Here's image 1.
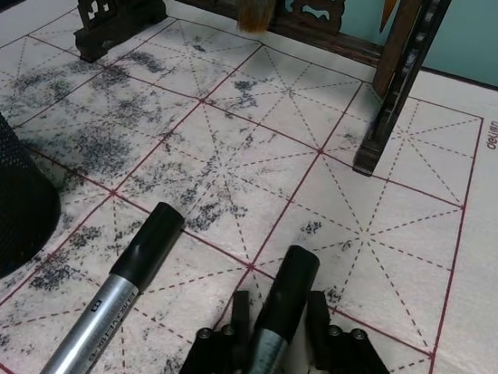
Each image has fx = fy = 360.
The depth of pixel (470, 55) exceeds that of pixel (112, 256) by 4.2 inches.
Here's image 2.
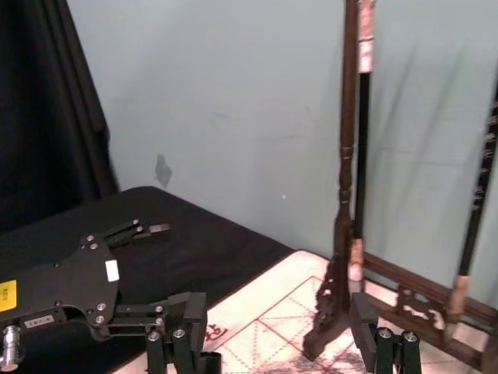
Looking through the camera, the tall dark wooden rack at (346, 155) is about 11.6 inches away.
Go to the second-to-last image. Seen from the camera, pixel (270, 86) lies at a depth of 11.6 inches.
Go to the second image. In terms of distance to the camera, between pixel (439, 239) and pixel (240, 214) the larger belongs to pixel (240, 214).
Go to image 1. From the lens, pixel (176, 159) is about 9.6 inches away.
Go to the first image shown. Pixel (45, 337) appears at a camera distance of 6.8 inches.
